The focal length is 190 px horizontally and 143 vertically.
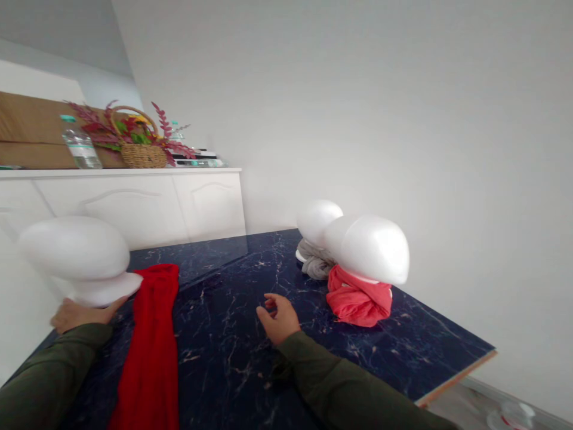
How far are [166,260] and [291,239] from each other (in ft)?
1.730

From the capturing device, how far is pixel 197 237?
3.416 ft

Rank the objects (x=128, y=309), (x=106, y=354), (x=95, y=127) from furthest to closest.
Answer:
1. (x=95, y=127)
2. (x=128, y=309)
3. (x=106, y=354)

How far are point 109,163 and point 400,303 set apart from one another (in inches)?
46.65

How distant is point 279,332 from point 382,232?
0.319 m

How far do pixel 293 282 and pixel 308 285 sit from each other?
4.7 centimetres

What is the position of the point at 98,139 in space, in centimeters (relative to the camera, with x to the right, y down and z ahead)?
(-70.1, -37.3, 70.2)

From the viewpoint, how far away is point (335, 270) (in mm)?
516

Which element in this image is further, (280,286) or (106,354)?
(280,286)

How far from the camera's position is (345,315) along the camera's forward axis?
40.5cm

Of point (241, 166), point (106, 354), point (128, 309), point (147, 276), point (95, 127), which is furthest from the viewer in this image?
point (241, 166)

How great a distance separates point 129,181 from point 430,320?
3.673ft

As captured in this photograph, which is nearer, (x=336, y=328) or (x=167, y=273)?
(x=336, y=328)

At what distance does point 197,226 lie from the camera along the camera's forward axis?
102.9 cm

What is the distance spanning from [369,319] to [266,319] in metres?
0.227

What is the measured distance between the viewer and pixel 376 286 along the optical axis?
0.416 m

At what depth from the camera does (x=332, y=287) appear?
479 mm

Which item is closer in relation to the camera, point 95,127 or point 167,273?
point 167,273

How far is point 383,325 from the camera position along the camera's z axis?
404 millimetres

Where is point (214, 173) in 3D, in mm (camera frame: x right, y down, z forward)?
(-389, -295, 1023)

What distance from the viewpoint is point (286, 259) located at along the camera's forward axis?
0.701 meters

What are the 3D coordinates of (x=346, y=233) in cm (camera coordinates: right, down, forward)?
(13.1, 5.3, 40.8)

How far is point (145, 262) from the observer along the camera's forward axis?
673mm
